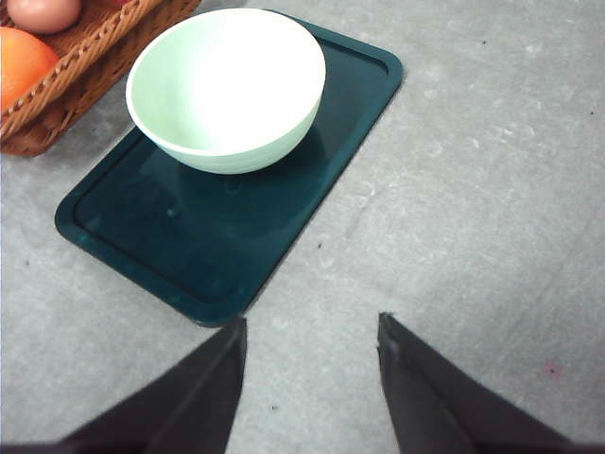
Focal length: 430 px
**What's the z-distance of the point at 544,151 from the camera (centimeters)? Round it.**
Approximately 32 centimeters.

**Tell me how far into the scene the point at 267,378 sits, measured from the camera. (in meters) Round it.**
Approximately 0.26 meters.

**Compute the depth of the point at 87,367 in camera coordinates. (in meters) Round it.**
Approximately 0.27 meters.

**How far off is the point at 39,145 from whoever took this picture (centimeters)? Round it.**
Approximately 34 centimeters.

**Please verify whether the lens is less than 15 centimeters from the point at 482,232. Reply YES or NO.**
NO.

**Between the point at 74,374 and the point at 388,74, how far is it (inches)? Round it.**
Approximately 12 inches.

